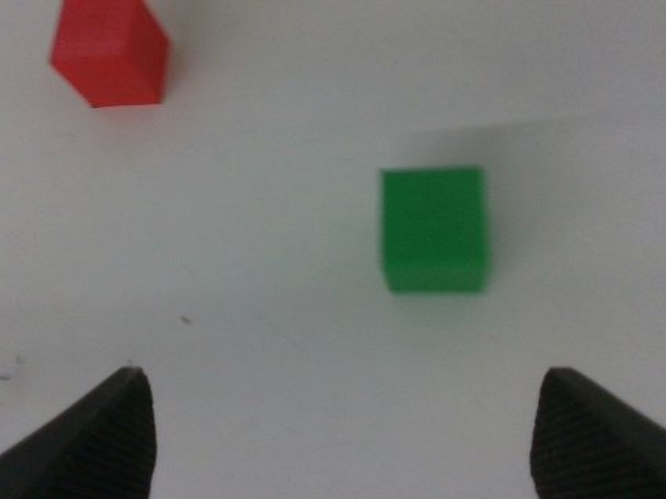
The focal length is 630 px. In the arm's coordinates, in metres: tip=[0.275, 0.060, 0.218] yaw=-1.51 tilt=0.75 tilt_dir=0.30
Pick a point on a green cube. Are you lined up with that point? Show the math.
Green cube: pixel (433, 228)
Going straight down, the gripper lands at: (416, 463)
Offset right in the image ≈ 0.017 m
Offset up in the image ≈ 0.102 m
Image right, in the arm's axes = (cos(yaw), sin(yaw)) = (cos(-1.51), sin(-1.51)) = (0.061, -0.998)
Image up, in the arm's axes = (-sin(yaw), cos(yaw)) = (0.998, 0.061)
Move = offset right × image right + offset up × image up = 0.017 × (0.061, -0.998) + 0.102 × (0.998, 0.061) = (0.103, -0.011) m
Goal = tip + move = (0.275, 0.060) + (0.103, -0.011) = (0.378, 0.049) m
Length of the move = √(0.103² + (-0.011)²) = 0.104 m
Lined up (within 0.02 m)? 0.104 ≥ 0.02, so no
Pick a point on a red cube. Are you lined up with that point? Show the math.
Red cube: pixel (111, 51)
Going straight down, the gripper lands at: (416, 463)
Offset right in the image ≈ -0.159 m
Offset up in the image ≈ 0.223 m
Image right, in the arm's axes = (cos(yaw), sin(yaw)) = (cos(-1.51), sin(-1.51)) = (0.061, -0.998)
Image up, in the arm's axes = (-sin(yaw), cos(yaw)) = (0.998, 0.061)
Move = offset right × image right + offset up × image up = -0.159 × (0.061, -0.998) + 0.223 × (0.998, 0.061) = (0.213, 0.172) m
Goal = tip + move = (0.275, 0.060) + (0.213, 0.172) = (0.488, 0.232) m
Length of the move = √(0.213² + 0.172²) = 0.274 m
Lined up (within 0.02 m)? 0.274 ≥ 0.02, so no
